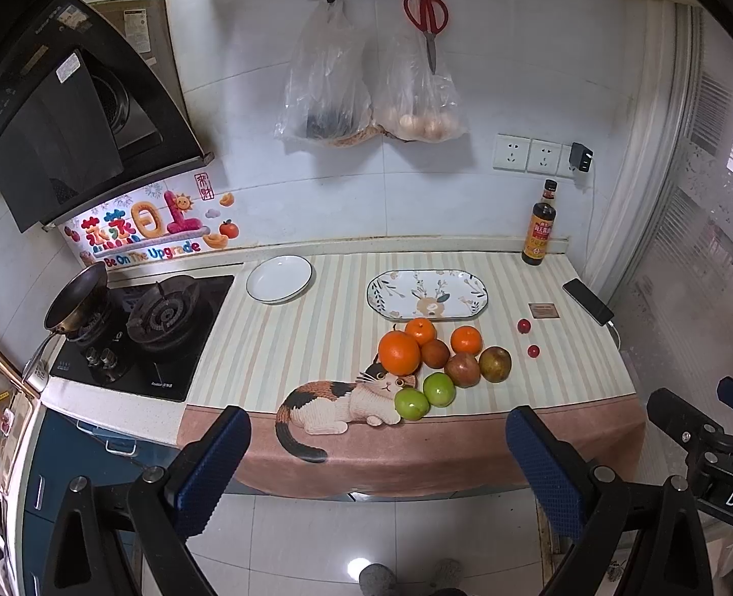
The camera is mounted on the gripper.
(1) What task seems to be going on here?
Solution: Possibly sorting or plating fruit.
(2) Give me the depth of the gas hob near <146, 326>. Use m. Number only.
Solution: 0.699
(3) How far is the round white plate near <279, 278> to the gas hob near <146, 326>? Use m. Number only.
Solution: 0.410
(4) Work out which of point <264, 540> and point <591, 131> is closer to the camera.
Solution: point <591, 131>
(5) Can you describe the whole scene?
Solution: This is a kitchen counter seen from above, with a striped cloth that has a cat picture on it. Fruit, two empty plates, a dark bottle and a phone are on the cloth, with a gas stove and a pan to the left. Plastic bags and red-handled scissors hang on the tiled wall, and two black robot grippers reach in from the bottom.
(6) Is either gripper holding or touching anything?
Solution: No, both are empty.
